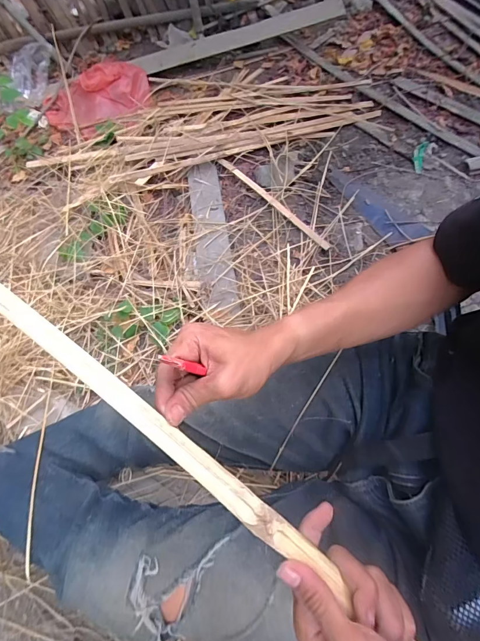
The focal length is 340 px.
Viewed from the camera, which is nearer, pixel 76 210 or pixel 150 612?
pixel 150 612

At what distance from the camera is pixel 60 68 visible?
1.16m

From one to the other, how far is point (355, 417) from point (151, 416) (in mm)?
277

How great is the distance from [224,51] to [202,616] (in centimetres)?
151.1

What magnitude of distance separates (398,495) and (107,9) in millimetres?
1632

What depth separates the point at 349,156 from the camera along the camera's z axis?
3.322 feet

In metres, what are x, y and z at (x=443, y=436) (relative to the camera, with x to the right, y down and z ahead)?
(0.213, 0.117, 0.407)

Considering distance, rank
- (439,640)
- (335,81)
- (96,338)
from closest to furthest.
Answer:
(439,640)
(96,338)
(335,81)

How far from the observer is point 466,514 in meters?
0.37

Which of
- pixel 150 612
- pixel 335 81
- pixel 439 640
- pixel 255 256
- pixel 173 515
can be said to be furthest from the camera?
pixel 335 81

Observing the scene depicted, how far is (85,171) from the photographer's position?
976 mm

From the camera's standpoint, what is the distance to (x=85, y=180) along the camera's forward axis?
0.99 meters

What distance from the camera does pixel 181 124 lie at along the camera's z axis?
101.7cm

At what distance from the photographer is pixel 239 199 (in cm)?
98.3

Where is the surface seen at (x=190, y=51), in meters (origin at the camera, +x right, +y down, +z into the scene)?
(-0.185, -0.998, 1.129)

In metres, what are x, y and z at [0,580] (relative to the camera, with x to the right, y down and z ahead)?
(-0.436, 0.459, 0.657)

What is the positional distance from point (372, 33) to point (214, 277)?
1173 millimetres

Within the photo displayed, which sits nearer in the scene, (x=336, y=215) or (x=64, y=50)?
(x=336, y=215)

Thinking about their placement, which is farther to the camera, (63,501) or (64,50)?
(64,50)

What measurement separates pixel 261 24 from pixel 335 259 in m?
1.00

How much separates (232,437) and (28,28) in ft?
4.92

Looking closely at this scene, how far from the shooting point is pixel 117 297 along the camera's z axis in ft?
2.87

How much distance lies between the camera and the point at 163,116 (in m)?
1.08
